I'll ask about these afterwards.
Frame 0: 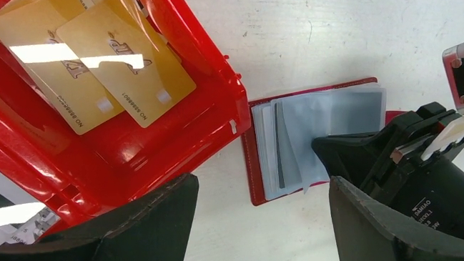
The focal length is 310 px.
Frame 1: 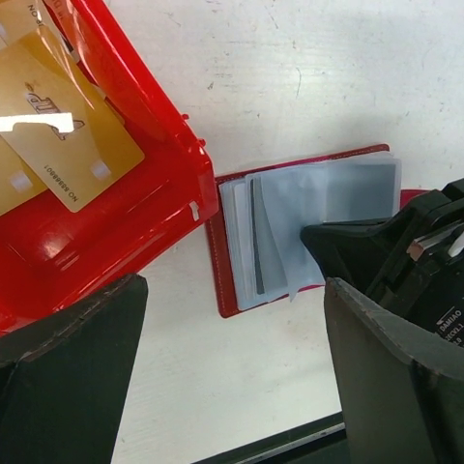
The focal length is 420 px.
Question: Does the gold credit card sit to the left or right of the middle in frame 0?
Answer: Left.

